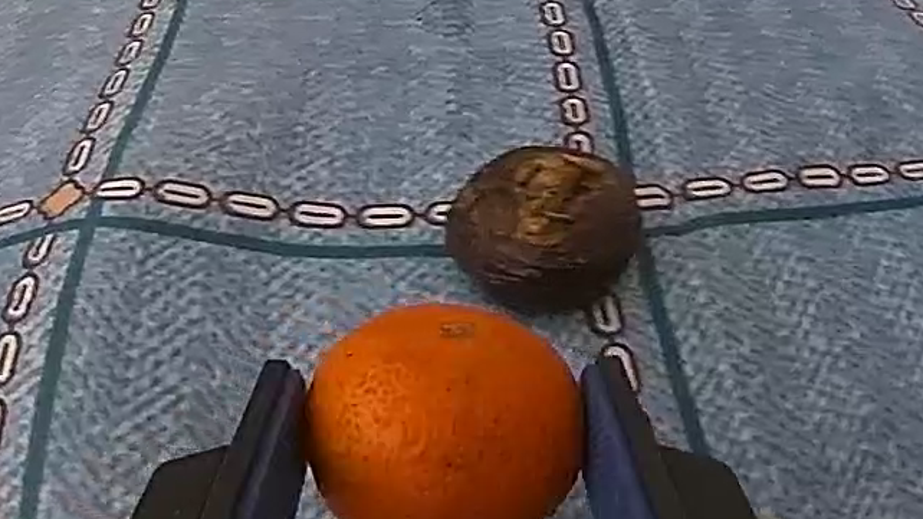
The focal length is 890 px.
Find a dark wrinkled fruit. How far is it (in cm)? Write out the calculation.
Location: (542, 229)
Opposite edges: (447, 229), (640, 229)
Apparent size = 640 - 447 = 193 px
Actual size ≈ 4.1 cm
Distance from the camera = focal length × actual size / apparent size = 890 × 4.1 / 193 = 18.9 cm
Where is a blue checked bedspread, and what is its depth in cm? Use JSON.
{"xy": [95, 94], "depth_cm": 23.5}
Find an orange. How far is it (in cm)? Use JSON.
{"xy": [447, 437], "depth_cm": 10.6}
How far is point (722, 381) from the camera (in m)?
0.172
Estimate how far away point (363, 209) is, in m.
0.207
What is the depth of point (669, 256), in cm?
19.8
